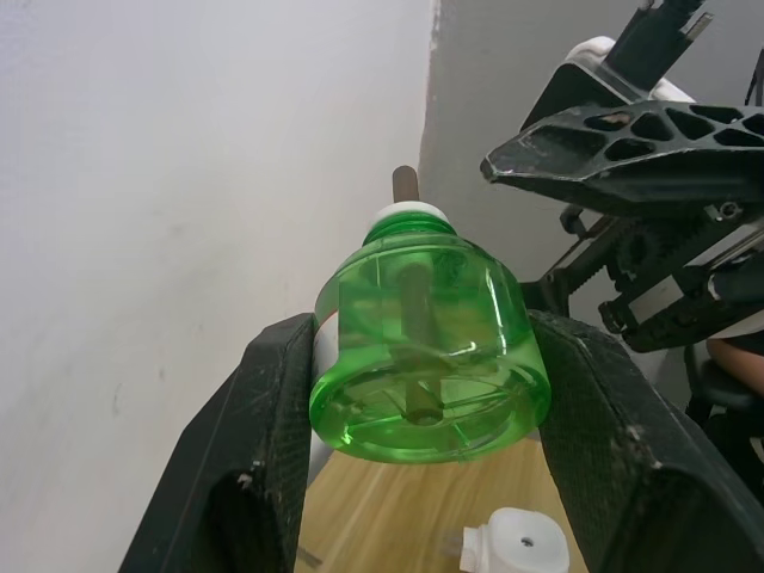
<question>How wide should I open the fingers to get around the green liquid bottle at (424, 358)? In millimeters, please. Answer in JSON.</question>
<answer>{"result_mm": 38}</answer>
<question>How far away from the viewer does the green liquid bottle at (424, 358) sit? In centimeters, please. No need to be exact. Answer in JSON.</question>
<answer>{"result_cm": 7}</answer>
